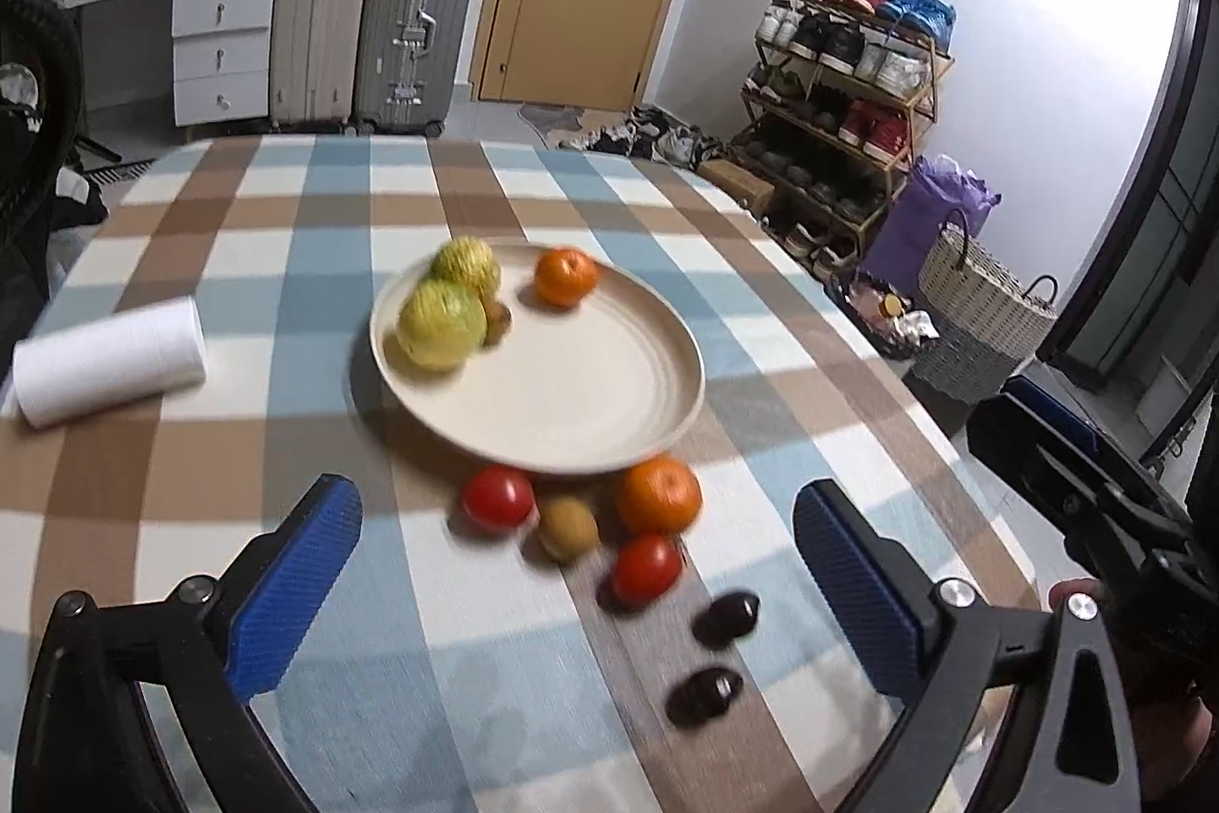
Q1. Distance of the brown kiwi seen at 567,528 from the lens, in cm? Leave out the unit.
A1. 24.6

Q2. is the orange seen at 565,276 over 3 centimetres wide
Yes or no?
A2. Yes

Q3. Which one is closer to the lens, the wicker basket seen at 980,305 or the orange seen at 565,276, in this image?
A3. orange

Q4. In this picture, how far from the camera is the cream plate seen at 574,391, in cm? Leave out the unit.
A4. 35.0

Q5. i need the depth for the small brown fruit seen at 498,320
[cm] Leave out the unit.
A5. 35.7

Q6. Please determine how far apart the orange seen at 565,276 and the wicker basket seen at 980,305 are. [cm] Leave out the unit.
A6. 115.5

